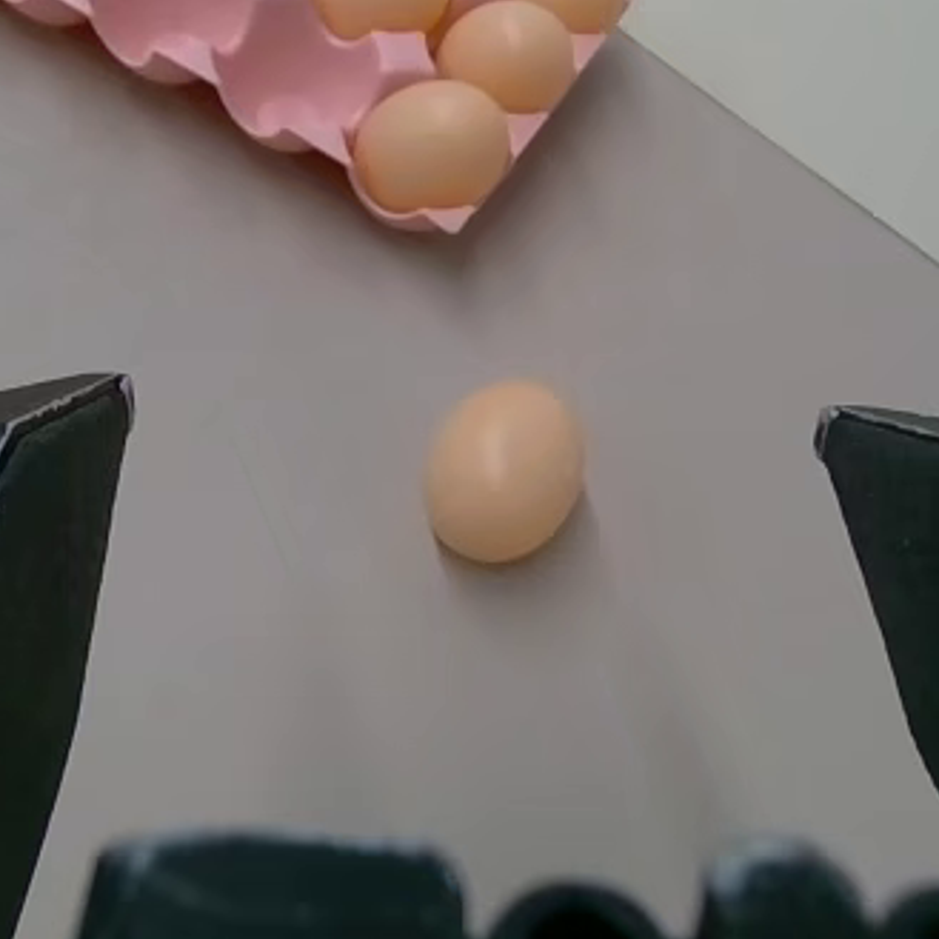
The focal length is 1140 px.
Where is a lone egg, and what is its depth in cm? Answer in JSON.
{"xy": [503, 469], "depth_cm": 25.7}
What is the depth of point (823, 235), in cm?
36.0
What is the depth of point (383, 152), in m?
0.312
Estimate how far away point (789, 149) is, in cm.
38.2
